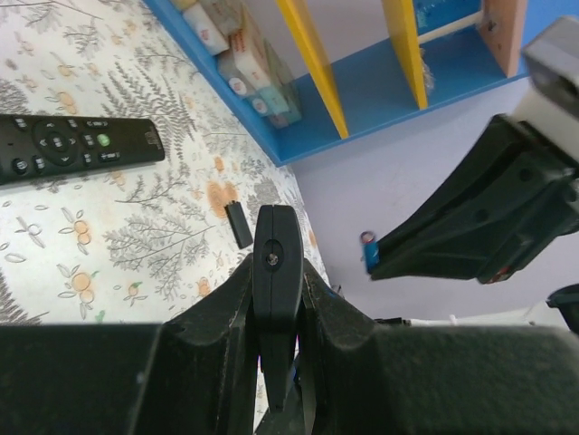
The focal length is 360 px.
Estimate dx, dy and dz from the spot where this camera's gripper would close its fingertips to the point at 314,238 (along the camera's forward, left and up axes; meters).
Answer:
(0.622, -0.071, -0.021)

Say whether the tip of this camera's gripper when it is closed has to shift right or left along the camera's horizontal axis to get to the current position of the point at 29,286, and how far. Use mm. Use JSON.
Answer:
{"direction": "left", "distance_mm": 137}

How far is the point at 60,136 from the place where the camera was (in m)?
0.221

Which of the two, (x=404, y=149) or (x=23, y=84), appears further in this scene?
(x=404, y=149)

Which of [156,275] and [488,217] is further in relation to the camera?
[156,275]

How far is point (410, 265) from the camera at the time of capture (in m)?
0.246

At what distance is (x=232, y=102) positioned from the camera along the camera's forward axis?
52.5 centimetres

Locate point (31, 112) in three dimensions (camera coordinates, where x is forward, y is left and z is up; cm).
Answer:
(22.3, 16.0, 6.9)

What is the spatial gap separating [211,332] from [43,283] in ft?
0.580

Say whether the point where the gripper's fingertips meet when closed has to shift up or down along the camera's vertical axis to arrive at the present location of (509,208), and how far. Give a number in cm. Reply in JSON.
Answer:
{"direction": "up", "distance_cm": 2.5}

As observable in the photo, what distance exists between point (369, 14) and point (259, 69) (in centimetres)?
33.8

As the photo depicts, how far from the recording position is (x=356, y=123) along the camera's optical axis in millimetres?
620

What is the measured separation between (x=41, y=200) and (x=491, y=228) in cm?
28.0

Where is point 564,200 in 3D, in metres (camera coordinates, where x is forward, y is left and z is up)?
(0.198, -0.160, 0.011)

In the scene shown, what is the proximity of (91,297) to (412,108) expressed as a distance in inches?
21.30

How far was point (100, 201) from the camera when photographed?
0.835 ft

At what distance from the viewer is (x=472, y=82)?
549 millimetres

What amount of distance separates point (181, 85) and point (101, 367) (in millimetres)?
434

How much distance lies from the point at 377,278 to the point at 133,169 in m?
0.216

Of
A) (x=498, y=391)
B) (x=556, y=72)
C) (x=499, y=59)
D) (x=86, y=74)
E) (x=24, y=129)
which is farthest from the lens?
(x=499, y=59)

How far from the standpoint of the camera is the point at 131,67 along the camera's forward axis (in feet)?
1.104

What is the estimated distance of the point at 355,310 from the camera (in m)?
0.089

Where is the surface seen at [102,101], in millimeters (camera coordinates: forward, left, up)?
(286, 146, 97)

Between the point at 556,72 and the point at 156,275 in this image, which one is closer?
the point at 556,72

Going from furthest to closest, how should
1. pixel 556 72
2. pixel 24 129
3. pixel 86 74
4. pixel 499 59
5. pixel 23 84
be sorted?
pixel 499 59 → pixel 86 74 → pixel 23 84 → pixel 24 129 → pixel 556 72

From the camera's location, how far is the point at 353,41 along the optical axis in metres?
0.707

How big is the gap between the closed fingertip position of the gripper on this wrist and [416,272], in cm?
14.2
